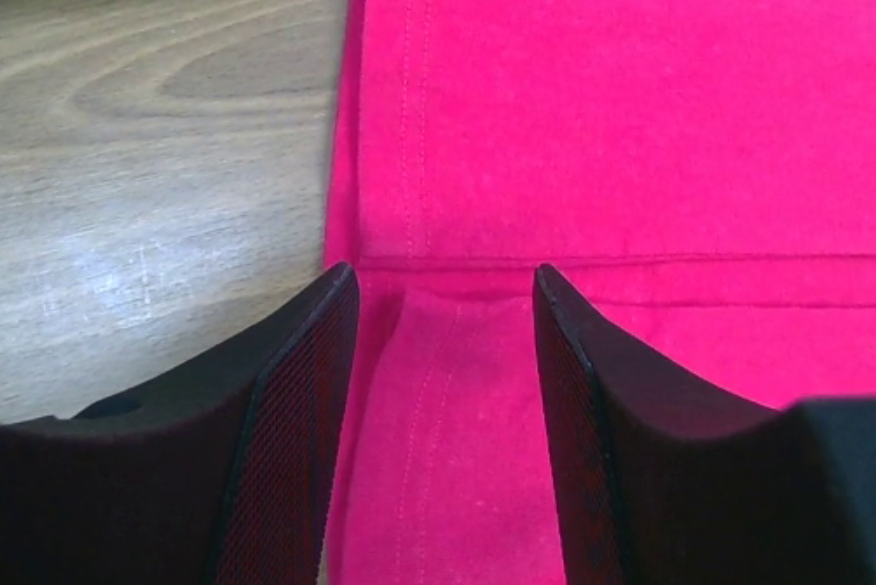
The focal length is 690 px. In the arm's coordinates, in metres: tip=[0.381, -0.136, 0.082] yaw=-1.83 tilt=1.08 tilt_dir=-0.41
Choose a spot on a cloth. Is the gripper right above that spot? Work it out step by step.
Cloth: at (770, 166)
Where the gripper would land: (391, 291)
Offset right in the picture ~ 0.140 m
Offset up in the picture ~ 0.047 m
Picture right, in the arm's axes = (cos(yaw), sin(yaw)) = (cos(-1.83), sin(-1.83)) = (-0.256, -0.967)
Picture up, in the arm's axes = (-sin(yaw), cos(yaw)) = (0.967, -0.256)
Move = offset right * picture right + offset up * picture up = 0.140 * (-0.256, -0.967) + 0.047 * (0.967, -0.256) = (0.010, -0.147) m
New position = tip + move = (0.381, -0.136) + (0.010, -0.147) = (0.391, -0.283) m
Length of the move = sqrt(0.010**2 + (-0.147)**2) = 0.147 m
Lined up (within 0.02 m)? 0.147 >= 0.02, so no
